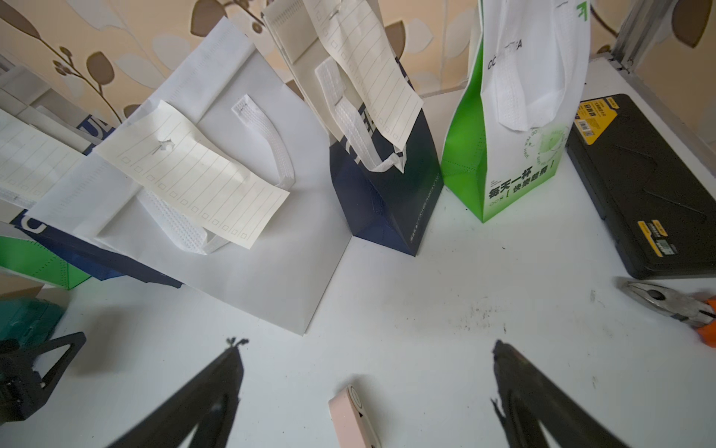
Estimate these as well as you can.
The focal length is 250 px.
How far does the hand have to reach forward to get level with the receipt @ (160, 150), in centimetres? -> 13.6 cm
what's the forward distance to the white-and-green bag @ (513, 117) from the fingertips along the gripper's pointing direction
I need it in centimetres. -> 19.1 cm
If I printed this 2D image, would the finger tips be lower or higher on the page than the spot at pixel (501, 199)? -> lower
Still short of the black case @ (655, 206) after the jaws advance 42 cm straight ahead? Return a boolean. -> false
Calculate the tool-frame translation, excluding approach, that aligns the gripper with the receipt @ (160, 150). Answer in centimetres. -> 16.3 cm to the left, 4.5 cm up
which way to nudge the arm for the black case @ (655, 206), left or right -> right
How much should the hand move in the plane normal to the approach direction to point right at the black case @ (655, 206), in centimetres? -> 31.3 cm to the right, 2.1 cm down
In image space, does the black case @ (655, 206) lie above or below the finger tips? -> above
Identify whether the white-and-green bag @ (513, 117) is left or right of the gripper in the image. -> right
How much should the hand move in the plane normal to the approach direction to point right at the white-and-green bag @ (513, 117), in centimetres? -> 13.9 cm to the right, 6.2 cm up
